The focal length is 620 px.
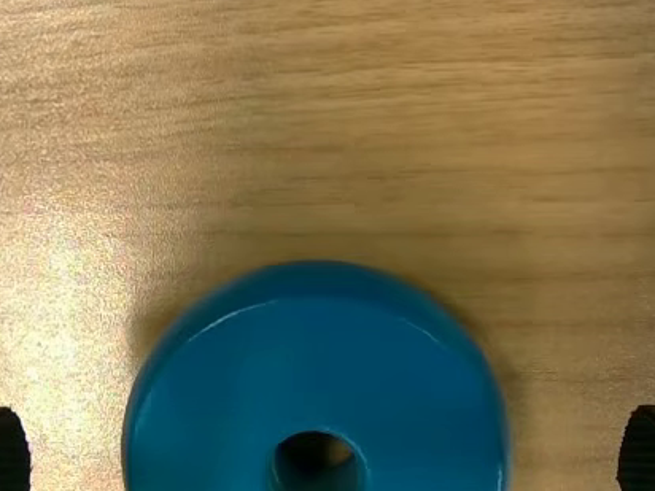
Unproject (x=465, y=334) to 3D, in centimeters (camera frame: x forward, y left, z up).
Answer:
(10.7, -2.4, -1.5)

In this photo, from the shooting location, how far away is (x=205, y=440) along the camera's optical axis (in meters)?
0.10

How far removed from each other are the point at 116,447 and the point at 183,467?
2.8cm

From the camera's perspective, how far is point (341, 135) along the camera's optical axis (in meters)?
0.11

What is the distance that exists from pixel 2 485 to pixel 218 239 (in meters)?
0.05

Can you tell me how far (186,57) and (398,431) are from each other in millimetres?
75

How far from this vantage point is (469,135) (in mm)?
112

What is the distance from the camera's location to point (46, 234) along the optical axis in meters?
0.12

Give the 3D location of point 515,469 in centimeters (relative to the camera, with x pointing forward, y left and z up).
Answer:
(12.3, -3.7, -4.4)

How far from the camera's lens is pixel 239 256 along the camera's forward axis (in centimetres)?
11.6

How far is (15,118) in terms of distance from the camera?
11.3 centimetres

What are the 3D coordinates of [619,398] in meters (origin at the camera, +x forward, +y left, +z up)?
(0.120, -0.056, -0.029)

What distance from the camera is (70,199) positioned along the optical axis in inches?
4.53

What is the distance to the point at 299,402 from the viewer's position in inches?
3.96

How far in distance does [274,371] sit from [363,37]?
0.197ft

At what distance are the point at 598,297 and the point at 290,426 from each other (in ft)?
0.20

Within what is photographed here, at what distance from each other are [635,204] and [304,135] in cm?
6.2

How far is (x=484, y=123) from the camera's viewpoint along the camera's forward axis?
0.364ft
